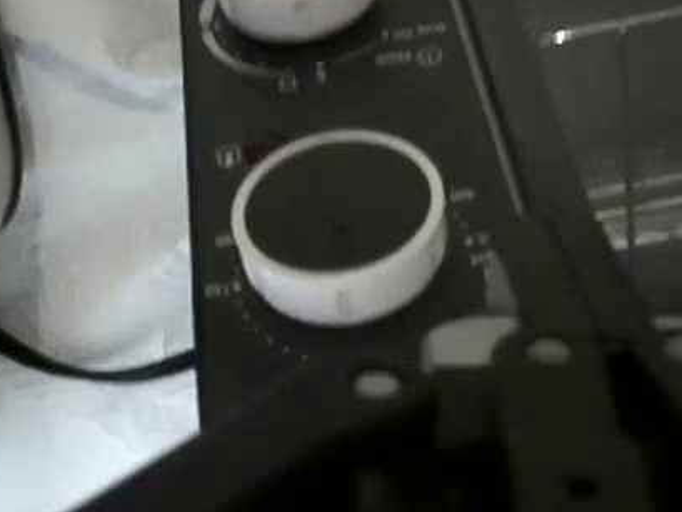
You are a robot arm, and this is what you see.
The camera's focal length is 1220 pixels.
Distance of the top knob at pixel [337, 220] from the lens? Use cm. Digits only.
23.4
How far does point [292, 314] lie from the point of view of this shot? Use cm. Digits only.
23.5
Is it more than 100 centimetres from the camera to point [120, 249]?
No.
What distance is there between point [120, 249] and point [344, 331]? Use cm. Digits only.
19.5
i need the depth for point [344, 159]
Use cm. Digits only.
24.6
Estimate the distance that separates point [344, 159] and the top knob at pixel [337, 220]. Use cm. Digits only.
1.7
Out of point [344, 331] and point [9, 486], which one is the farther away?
point [9, 486]
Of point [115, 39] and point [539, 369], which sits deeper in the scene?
point [115, 39]
